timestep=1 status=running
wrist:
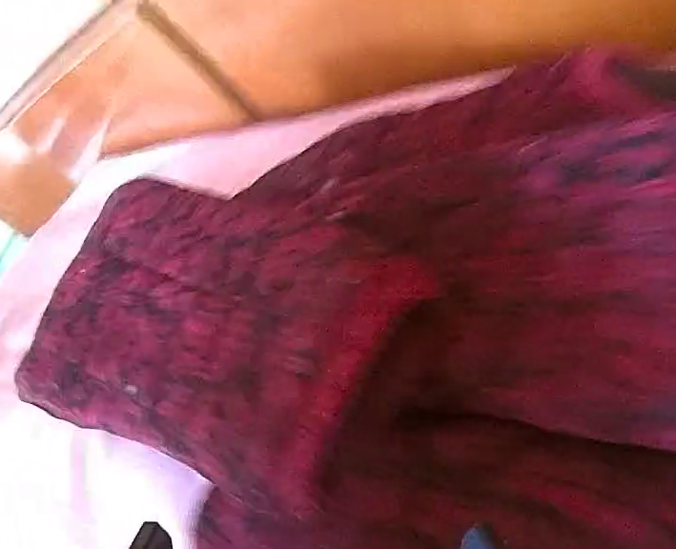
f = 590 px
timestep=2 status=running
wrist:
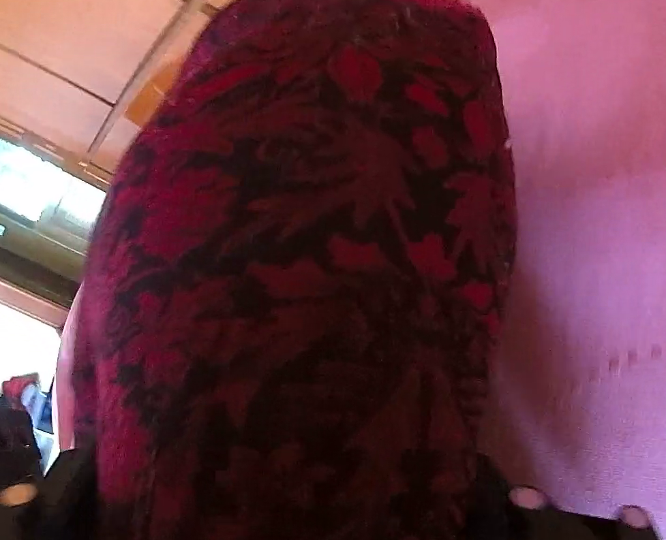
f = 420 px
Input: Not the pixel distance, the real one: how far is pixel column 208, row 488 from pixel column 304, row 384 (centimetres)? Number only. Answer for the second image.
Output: 2.5
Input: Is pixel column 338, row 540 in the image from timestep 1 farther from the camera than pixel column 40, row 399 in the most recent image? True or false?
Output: False
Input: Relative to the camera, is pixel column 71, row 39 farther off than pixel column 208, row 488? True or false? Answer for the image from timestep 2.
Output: True
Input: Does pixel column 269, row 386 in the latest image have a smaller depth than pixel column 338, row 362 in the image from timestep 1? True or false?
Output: True
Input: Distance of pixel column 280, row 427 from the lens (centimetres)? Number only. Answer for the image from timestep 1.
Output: 18.2
